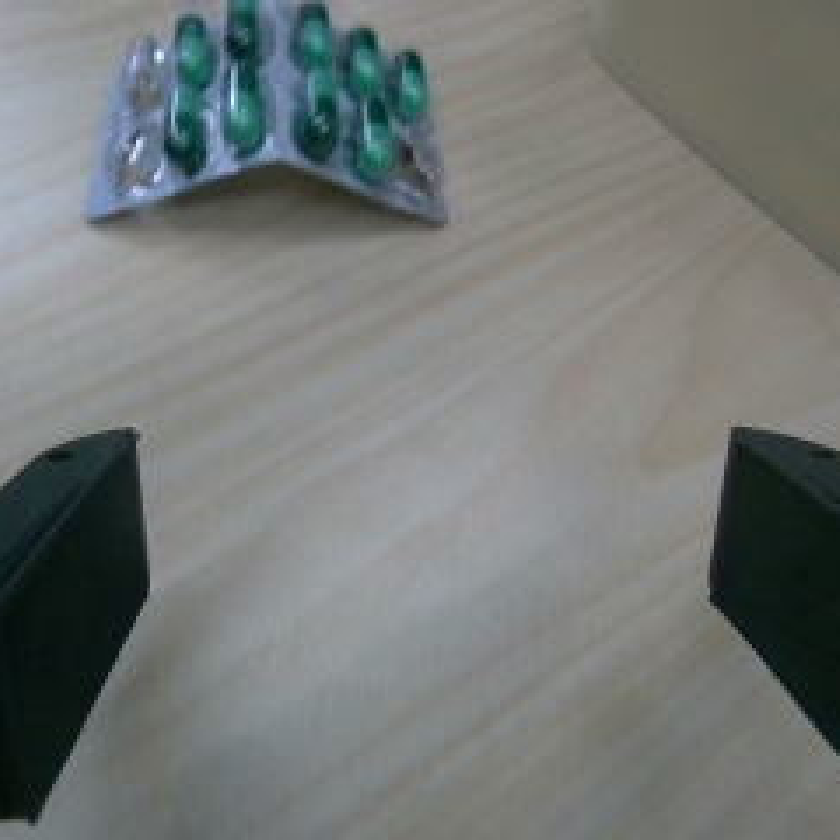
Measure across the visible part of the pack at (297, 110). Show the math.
Physical size: about 7.4 cm
Edges: (111, 109), (433, 112)
Size in the image = sqrt((433 - 111)^2 + (112 - 109)^2) = 322 px
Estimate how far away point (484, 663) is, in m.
0.116
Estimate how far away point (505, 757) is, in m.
0.109
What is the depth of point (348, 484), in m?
0.130
